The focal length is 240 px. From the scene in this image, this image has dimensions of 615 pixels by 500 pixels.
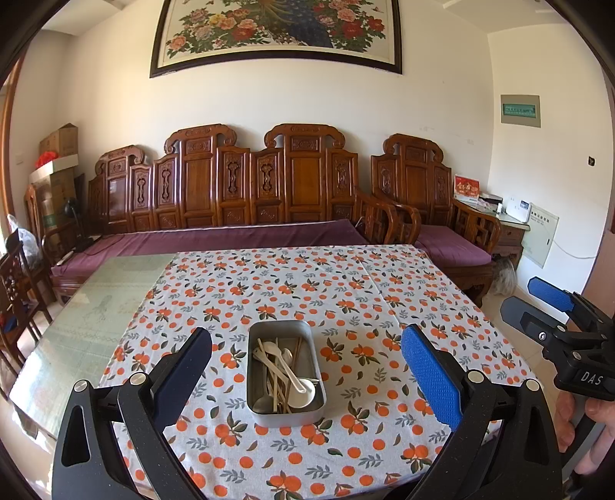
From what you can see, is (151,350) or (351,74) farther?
(351,74)

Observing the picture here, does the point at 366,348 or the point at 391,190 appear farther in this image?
the point at 391,190

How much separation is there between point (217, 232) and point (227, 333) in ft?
3.182

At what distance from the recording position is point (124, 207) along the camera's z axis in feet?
4.393

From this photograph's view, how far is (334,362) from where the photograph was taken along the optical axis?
0.442m

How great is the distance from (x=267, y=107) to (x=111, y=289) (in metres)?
1.373

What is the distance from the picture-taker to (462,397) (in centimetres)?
5.9

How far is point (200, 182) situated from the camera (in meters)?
1.382

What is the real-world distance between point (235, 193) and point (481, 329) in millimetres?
1456

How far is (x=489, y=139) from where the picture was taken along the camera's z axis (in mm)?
1467

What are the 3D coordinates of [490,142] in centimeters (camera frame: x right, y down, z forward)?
(169.6, -109.7, 148.0)

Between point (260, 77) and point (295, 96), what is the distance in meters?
0.280

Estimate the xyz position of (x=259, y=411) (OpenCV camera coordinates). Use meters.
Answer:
(-0.076, 0.242, 0.321)

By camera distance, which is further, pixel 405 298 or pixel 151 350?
pixel 405 298

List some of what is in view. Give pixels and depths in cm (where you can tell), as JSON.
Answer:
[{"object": "metal tin", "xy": [285, 414], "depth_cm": 28.9}, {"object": "glass-topped table", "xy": [96, 308]}, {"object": "carved wooden sofa", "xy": [246, 185], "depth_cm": 142.3}, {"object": "armchair", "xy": [442, 215], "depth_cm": 160.1}, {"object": "orange-print tablecloth", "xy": [346, 292], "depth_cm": 65.8}]

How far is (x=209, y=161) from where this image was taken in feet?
4.436

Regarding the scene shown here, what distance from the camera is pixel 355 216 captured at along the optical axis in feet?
4.978

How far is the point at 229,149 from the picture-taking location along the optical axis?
1.347 metres
